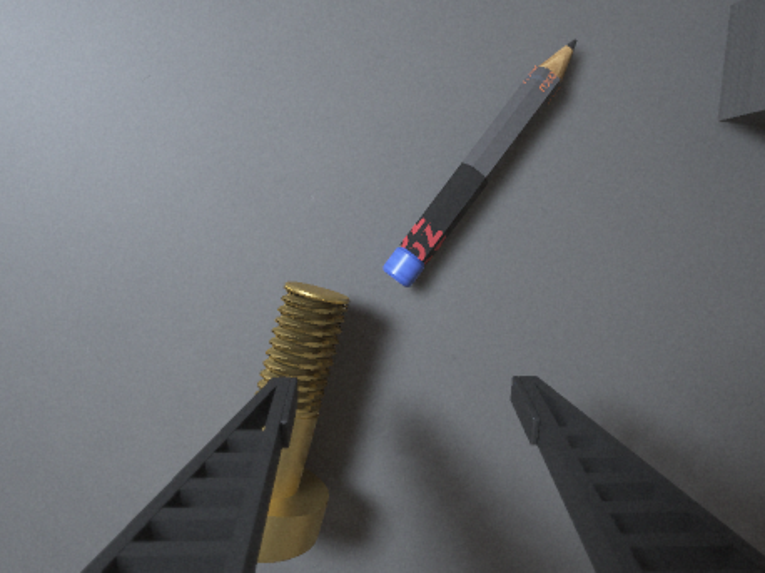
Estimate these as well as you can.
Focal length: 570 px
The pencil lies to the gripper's right.
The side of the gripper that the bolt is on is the left.
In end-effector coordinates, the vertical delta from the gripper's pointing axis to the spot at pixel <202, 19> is 3.4 inches up.
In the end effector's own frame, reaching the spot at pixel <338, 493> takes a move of 0.8 inches left, 2.4 inches down and 1.4 inches forward.
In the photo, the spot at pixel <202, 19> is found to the left of the gripper.
